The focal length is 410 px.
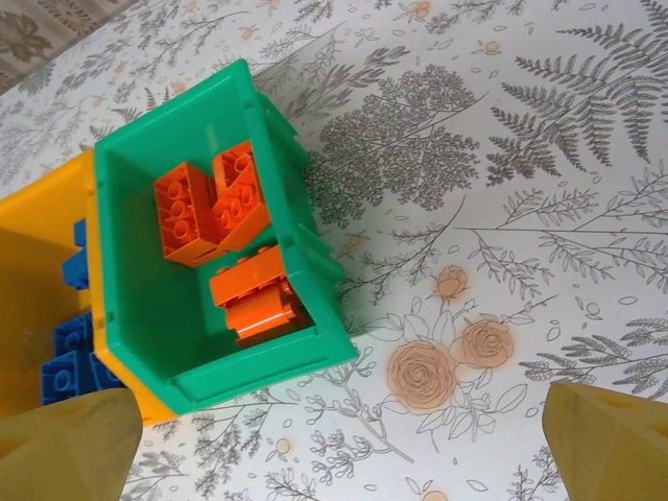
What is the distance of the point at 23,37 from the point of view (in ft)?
1.545

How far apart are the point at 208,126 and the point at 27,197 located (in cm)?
14.0

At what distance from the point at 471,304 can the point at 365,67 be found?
0.623 ft

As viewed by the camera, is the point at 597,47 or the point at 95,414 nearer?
the point at 95,414

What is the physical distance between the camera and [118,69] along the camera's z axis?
41.4cm

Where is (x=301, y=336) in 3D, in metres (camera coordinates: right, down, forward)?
(-0.019, 0.046, 0.218)

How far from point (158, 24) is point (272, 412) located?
15.40 inches

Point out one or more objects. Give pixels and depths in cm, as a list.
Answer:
- green bin [120,271]: 23.4 cm

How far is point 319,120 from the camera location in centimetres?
30.6

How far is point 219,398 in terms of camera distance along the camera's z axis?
0.238 m

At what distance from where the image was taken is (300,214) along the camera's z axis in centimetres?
24.9

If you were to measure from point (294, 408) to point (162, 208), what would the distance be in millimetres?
166

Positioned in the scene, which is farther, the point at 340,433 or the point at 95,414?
the point at 340,433

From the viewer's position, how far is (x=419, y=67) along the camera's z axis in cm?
28.7

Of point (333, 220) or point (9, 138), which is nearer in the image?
point (333, 220)

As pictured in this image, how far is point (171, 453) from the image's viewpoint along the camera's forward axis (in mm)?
278

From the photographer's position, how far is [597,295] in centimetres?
21.2

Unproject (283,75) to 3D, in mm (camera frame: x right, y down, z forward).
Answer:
(-44, -142, 330)
